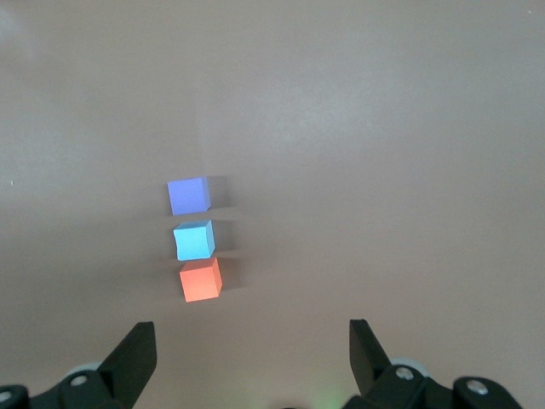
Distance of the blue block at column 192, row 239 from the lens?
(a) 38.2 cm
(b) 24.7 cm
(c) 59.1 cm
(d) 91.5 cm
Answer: (c) 59.1 cm
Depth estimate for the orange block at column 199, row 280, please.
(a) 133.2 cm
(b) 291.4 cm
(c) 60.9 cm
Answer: (c) 60.9 cm
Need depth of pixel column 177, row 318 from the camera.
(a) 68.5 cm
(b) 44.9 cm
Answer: (a) 68.5 cm
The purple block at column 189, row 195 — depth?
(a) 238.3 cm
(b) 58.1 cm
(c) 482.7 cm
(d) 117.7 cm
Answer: (b) 58.1 cm
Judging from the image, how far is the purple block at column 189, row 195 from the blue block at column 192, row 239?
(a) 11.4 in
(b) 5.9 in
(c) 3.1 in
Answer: (c) 3.1 in
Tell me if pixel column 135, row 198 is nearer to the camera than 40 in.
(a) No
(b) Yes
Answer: (b) Yes
